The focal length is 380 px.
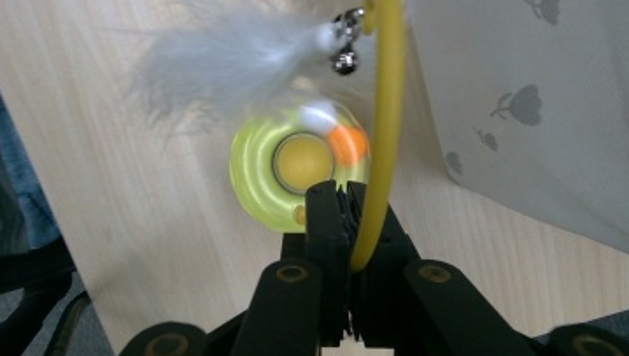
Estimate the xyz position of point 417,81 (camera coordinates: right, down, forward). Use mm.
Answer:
(77, -72, 289)

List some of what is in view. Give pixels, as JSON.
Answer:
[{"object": "yellow wand", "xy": [382, 128]}]

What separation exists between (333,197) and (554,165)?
12.0 cm

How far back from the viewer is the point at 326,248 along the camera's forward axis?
0.082 meters

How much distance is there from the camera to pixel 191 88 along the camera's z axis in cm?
27.6

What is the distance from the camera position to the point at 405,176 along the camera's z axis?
0.302 meters

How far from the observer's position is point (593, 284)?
33.3 cm

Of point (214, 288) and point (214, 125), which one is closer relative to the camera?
point (214, 125)

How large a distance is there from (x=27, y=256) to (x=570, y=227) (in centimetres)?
50.9

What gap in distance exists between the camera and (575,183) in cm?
16.3

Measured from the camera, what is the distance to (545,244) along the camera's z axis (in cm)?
32.3

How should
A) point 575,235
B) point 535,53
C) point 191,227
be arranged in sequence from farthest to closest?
point 575,235
point 191,227
point 535,53

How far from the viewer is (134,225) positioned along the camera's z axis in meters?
0.290

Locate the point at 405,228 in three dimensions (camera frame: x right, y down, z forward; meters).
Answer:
(0.074, 0.041, 0.309)

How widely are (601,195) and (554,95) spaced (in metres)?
0.044

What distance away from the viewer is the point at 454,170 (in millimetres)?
287

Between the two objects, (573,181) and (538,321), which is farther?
(538,321)

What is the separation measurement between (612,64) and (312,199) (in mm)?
111
